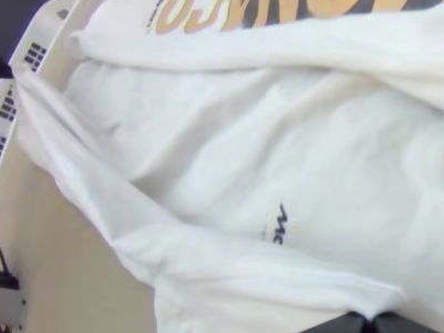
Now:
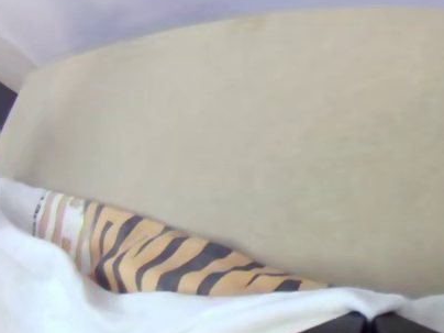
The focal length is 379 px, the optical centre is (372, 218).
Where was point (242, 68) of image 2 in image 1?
out of view
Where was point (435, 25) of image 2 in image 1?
out of view
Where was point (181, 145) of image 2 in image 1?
out of view
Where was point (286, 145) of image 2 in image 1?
out of view
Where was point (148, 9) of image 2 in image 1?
out of view
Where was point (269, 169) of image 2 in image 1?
out of view
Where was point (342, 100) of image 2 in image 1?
out of view
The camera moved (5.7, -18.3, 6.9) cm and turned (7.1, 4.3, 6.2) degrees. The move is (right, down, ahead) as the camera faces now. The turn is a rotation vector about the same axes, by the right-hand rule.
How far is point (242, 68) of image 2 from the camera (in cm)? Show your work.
In image 1: out of view, so can't triangulate
Depth ≈ 28.3 cm
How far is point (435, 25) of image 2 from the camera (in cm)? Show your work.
In image 1: out of view, so can't triangulate
Depth ≈ 25.4 cm
